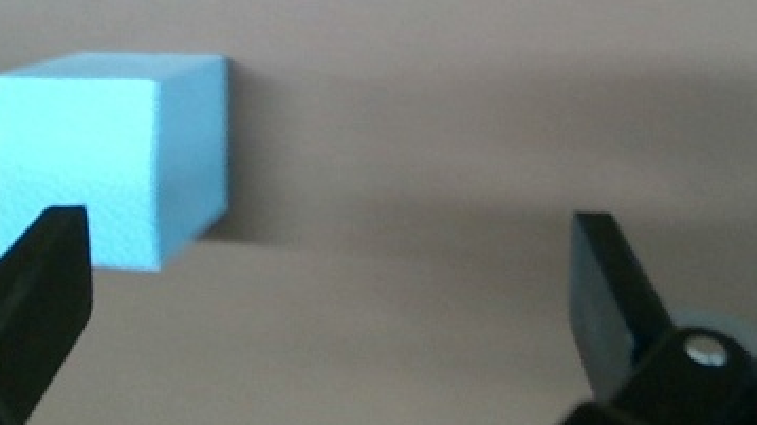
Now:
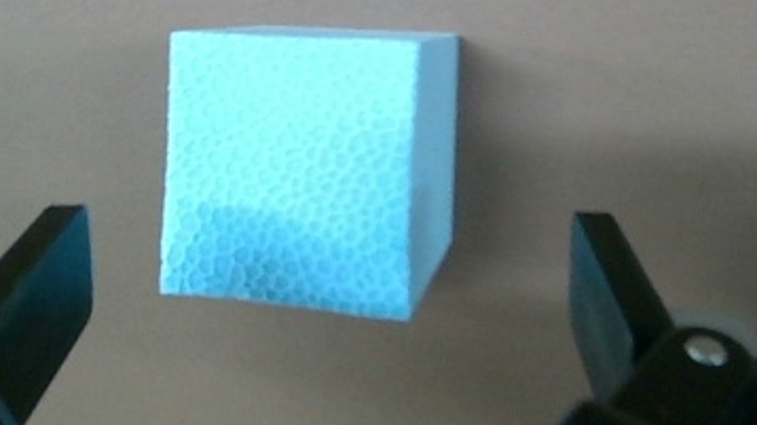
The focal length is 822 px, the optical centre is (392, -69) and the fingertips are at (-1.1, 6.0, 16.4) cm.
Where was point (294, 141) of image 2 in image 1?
[77, 153]
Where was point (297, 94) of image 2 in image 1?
[77, 119]
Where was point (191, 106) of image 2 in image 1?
[6, 130]
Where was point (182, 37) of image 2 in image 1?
out of view
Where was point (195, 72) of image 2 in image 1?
[7, 106]
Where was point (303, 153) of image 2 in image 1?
[84, 161]
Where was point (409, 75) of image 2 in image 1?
[153, 105]
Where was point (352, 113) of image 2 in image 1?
[115, 132]
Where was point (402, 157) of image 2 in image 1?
[152, 161]
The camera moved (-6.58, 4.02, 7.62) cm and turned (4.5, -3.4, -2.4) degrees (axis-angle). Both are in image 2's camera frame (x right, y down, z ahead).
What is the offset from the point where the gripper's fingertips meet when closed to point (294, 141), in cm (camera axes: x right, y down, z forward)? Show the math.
In image 1: (77, 153)
Lens distortion: small
Without the rotation = (77, 153) rotated by (-4.5, 3.4, 2.4) degrees = (115, 206)
Disparity in x = 115 - 294 = -179 px
Pixels from centre = 115 - 392 = -277 px
Depth = (focal length × move right - pixels from centre × move ahead) / disparity = (822 × (-6.58) - (-277) × 7.62) / (-179) = (-5408.76 - (-2110.74)) / (-179) = -3298.02 / (-179) = 18.4 cm
Right of the camera = (x - centre x) × depth / focal length = (294 - 392) × 18.4 / 822 = -2.2 cm
Down from the camera = (y - centre y) × depth / focal length = (141 - (-69)) × 18.4 / 822 = 4.7 cm
Offset = (right, down, depth) - fingertips = (-2.2, 4.7, 18.4) - (-1.1, 6.0, 16.4) = (-1.1, -1.3, 2.0) cm
Is that point where the fingertips would close? no
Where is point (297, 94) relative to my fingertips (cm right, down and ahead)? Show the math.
In image 1: (77, 119)
Lens distortion: small
Without the rotation = (77, 119) rotated by (-4.5, 3.4, 2.4) degrees = (117, 171)
Disparity in x = 117 - 297 = -180 px
Pixels from centre = 117 - 392 = -275 px
Depth = (focal length × move right - pixels from centre × move ahead) / disparity = (822 × (-6.58) - (-275) × 7.62) / (-180) = (-5408.76 - (-2095.5)) / (-180) = -3313.26 / (-180) = 18.4 cm
Right of the camera = (x - centre x) × depth / focal length = (297 - 392) × 18.4 / 822 = -2.1 cm
Down from the camera = (y - centre y) × depth / focal length = (94 - (-69)) × 18.4 / 822 = 3.6 cm
Offset = (right, down, depth) - fingertips = (-2.1, 3.6, 18.4) - (-1.1, 6.0, 16.4) = (-1.0, -2.4, 2.0) cm
Is that point where the fingertips would close? no
